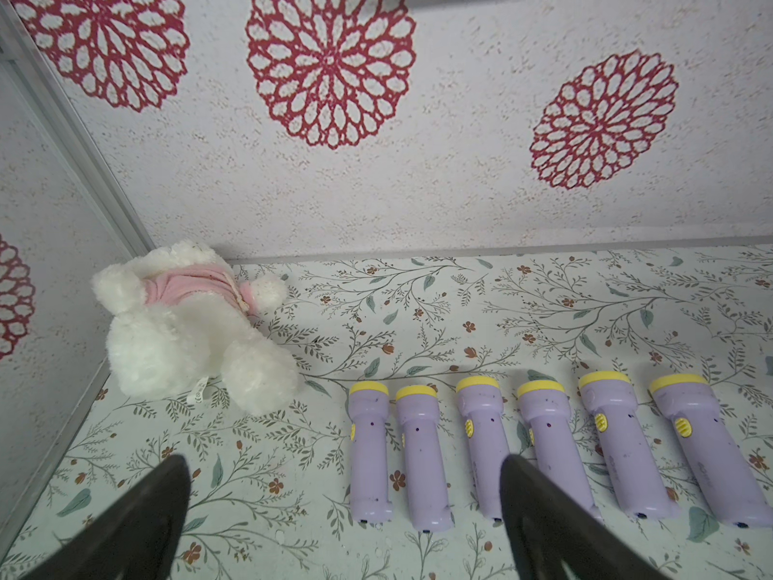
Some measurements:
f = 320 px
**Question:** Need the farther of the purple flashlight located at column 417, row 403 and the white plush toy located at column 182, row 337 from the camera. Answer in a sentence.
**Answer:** Of the purple flashlight located at column 417, row 403 and the white plush toy located at column 182, row 337, the one farther from the camera is the purple flashlight.

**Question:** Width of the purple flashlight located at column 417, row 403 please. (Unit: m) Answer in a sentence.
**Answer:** Measured across, the purple flashlight located at column 417, row 403 comes to 0.035 metres.

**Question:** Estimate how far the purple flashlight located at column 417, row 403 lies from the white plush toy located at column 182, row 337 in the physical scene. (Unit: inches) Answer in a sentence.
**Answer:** The vector from the white plush toy located at column 182, row 337 to the purple flashlight located at column 417, row 403 has a length of 9.1 inches.

